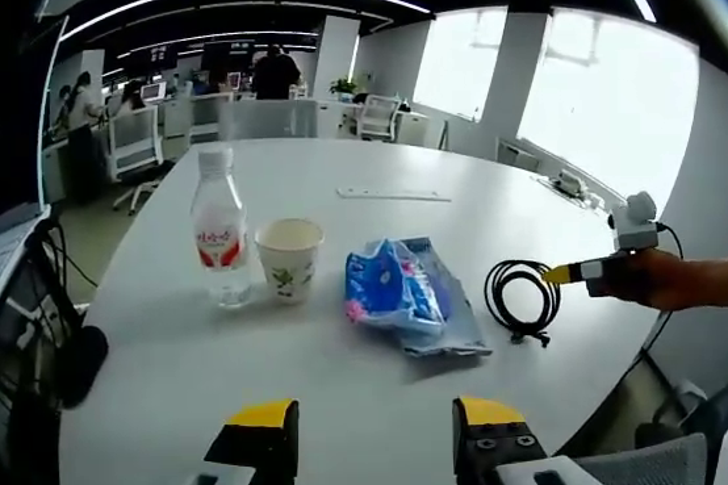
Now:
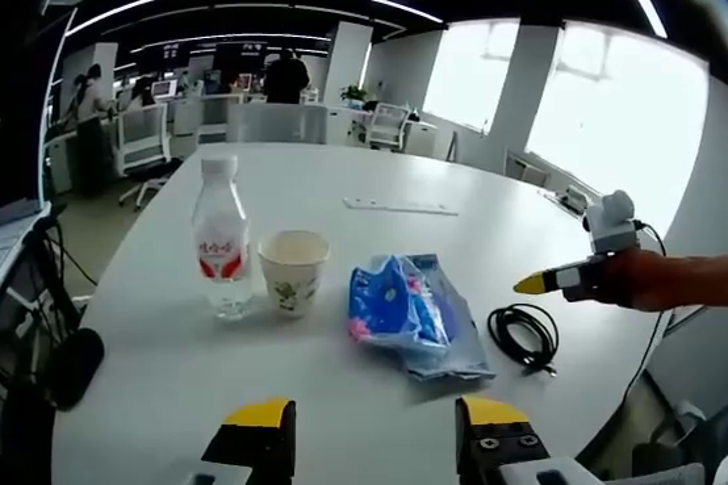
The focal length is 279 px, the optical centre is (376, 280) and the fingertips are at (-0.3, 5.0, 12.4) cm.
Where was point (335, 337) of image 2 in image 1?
[333, 319]
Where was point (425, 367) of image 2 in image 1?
[421, 344]
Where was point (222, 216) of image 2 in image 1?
[220, 206]
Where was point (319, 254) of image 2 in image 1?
[314, 239]
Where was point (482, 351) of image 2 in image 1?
[478, 329]
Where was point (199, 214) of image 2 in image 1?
[197, 205]
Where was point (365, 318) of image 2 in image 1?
[361, 300]
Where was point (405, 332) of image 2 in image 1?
[400, 310]
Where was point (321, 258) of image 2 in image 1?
[316, 243]
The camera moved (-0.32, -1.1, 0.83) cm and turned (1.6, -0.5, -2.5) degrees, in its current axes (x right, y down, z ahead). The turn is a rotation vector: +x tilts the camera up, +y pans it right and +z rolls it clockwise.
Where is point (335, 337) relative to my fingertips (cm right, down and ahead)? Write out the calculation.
In image 1: (333, 319)
Lens distortion: small
Corrected for the turn = (333, 319) rotated by (-1.6, 0.5, 2.5) degrees = (333, 325)
Disparity in y = 325 - 337 = -12 px
Pixels from centre = 325 - 280 = 45 px
Depth = (focal length × move down - pixels from centre × move ahead) / disparity = (279 × (-1.1) - 45 × 0.83) / (-12) = (-306.9 - 37.35) / (-12) = -344.25 / (-12) = 28.7 cm
Right of the camera = (x - centre x) × depth / focal length = (335 - 376) × 28.7 / 279 = -4.2 cm
Down from the camera = (y - centre y) × depth / focal length = (337 - 280) × 28.7 / 279 = 5.9 cm
From the fingertips = (right, down, depth) - fingertips = (-4.2, 5.9, 28.7) - (-0.3, 5.0, 12.4) = (-3.9, 0.9, 16.3) cm
Between the fingers? no
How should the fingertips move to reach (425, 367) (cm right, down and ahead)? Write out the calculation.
In image 1: (421, 344)
Lens distortion: too large to triangulate
Estimated depth ≈ 26.9 cm
Right of the camera ≈ 4.9 cm
Down from the camera ≈ 8.8 cm
From the fingertips = (right, down, depth) - fingertips = (4.9, 8.8, 26.9) - (-0.3, 5.0, 12.4) = (5.2, 3.8, 14.5) cm
Between the fingers? no
